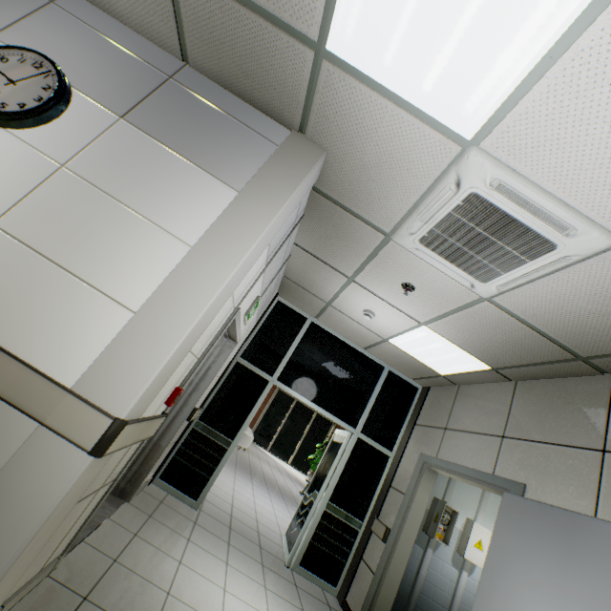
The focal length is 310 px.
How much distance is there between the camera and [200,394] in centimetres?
383

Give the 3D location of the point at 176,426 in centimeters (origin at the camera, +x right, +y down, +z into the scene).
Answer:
(-156, 145, 368)

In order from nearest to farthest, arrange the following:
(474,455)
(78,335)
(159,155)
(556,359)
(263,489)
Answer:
(78,335), (159,155), (556,359), (474,455), (263,489)

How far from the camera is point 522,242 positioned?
6.49ft

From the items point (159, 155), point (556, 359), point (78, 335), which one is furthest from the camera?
point (556, 359)

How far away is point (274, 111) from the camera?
220 centimetres

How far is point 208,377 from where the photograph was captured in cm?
391

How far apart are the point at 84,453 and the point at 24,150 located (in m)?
1.80

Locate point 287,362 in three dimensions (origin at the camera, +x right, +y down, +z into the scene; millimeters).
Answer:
(-293, 943, 5074)

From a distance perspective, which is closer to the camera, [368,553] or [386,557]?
[386,557]

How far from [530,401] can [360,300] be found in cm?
211

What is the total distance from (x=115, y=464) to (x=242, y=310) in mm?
1560

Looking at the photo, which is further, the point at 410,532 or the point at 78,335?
the point at 410,532

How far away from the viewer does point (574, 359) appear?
2.76 metres

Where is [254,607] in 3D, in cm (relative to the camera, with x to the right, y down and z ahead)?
(-49, 290, 293)

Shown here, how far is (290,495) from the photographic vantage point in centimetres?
908

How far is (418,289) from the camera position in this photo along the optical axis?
308cm

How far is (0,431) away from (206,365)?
250 cm

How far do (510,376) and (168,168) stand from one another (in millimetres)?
4016

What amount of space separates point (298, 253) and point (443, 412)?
124 inches

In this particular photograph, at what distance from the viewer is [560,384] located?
3.03 metres

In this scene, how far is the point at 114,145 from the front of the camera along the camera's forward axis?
1.96 meters

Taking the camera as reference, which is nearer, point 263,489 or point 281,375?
point 281,375
